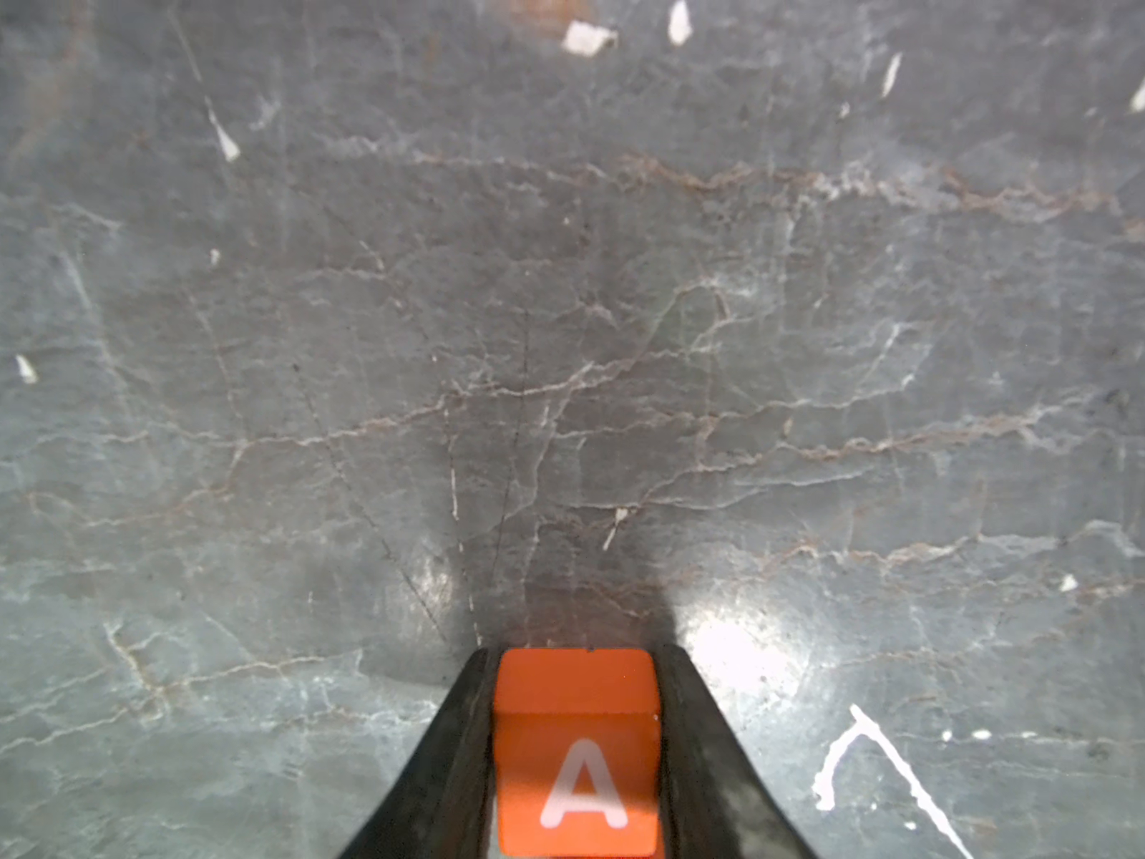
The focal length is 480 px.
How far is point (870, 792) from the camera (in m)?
0.103
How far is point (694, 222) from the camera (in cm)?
7.8
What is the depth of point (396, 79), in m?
0.074
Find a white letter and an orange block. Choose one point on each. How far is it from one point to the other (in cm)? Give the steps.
White letter: at (587, 756), depth ≈ 8.0 cm
Orange block: at (577, 702), depth ≈ 8.1 cm
Gap across the image ≈ 0.8 cm
Depth gap = 8.1 − 8.0 = 0.1 cm
Distance = √(gap across the image² + depth gap²) = √(0.8² + 0.1²) = 0.8 cm
